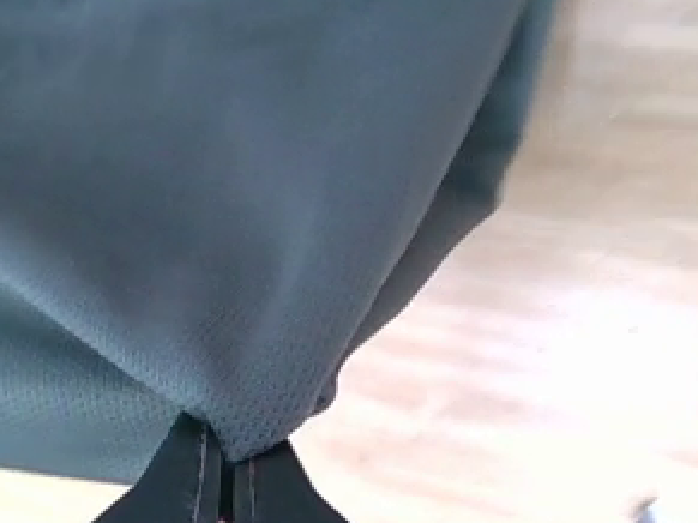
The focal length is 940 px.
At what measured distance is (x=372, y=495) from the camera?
11.44 inches

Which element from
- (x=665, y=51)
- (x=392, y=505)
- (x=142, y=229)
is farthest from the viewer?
(x=392, y=505)

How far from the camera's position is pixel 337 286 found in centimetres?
15.5

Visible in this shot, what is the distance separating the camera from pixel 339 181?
179 millimetres

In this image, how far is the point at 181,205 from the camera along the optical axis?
0.178 metres

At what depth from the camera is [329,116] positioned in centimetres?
19.5

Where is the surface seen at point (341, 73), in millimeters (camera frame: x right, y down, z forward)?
(-2, -40, 204)

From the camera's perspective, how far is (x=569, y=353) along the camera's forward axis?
0.259m

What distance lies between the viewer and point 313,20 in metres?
0.220

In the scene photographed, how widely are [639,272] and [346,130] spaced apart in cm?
9.8

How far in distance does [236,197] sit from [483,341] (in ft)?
0.364

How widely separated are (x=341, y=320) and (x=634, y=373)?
0.431 ft

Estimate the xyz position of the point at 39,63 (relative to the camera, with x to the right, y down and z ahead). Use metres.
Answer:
(-0.079, -0.050, 0.236)

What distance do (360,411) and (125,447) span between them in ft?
0.485

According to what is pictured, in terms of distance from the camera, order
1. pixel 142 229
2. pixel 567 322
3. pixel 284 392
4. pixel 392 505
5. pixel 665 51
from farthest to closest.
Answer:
pixel 392 505 → pixel 567 322 → pixel 665 51 → pixel 142 229 → pixel 284 392

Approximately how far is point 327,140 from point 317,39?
3.6cm

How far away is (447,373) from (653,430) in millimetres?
57

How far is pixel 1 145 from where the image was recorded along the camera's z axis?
0.196m

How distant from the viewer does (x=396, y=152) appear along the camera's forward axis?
0.602 feet

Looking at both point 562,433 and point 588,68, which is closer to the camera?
point 588,68

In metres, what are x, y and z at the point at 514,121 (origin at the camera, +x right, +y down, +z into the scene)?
(0.041, -0.035, 0.246)

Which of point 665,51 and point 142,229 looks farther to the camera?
point 665,51

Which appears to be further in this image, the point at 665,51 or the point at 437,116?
the point at 665,51
